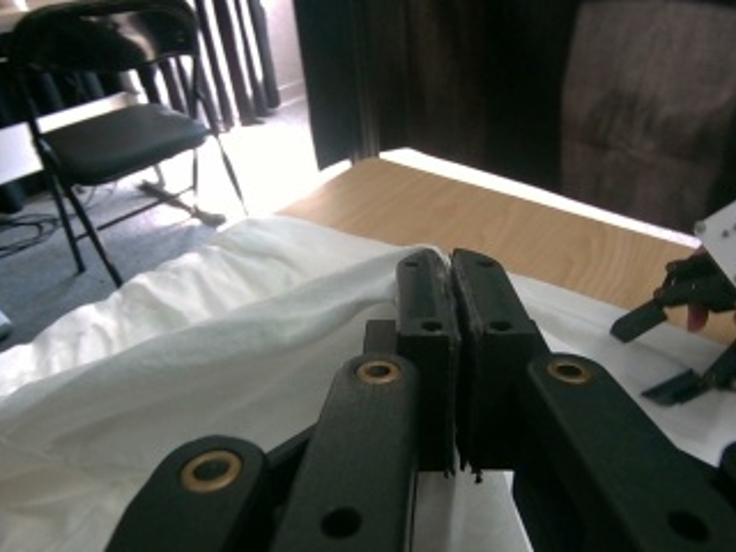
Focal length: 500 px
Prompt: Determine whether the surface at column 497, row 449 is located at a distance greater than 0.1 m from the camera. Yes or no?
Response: No

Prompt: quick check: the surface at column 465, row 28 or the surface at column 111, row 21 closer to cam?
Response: surface at column 111, row 21

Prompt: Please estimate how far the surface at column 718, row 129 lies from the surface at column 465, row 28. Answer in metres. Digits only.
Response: 0.72

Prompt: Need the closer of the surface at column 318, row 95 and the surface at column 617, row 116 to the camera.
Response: surface at column 617, row 116

